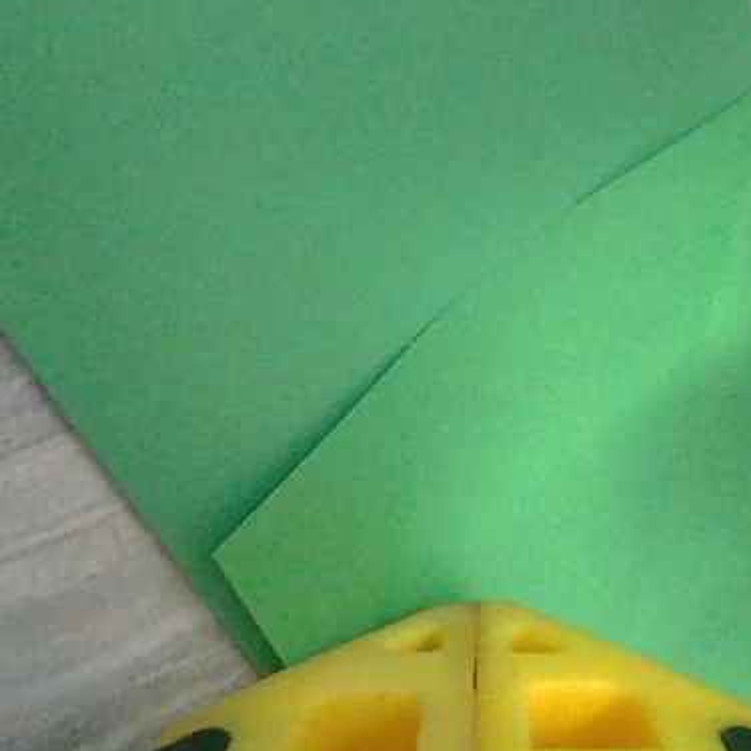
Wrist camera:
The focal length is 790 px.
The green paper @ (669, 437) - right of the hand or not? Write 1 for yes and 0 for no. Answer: 1
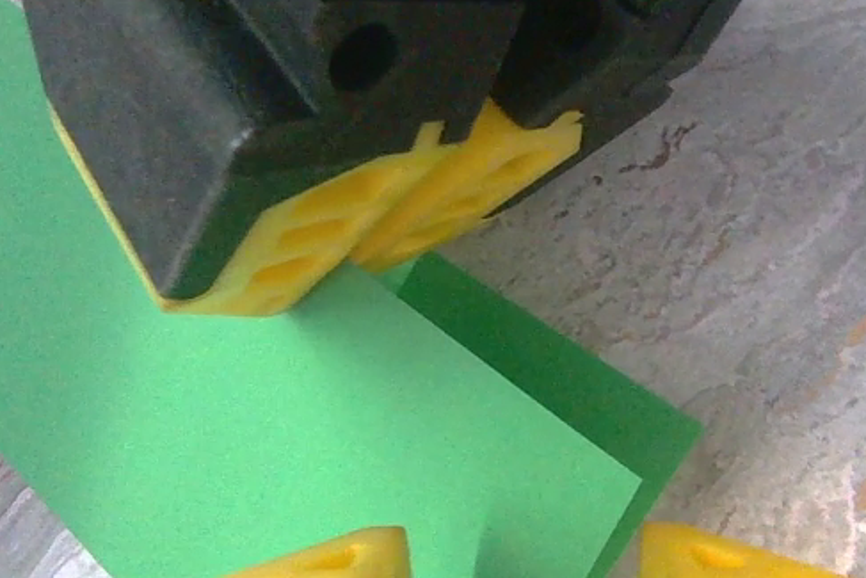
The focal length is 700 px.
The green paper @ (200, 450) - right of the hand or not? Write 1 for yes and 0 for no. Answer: 0
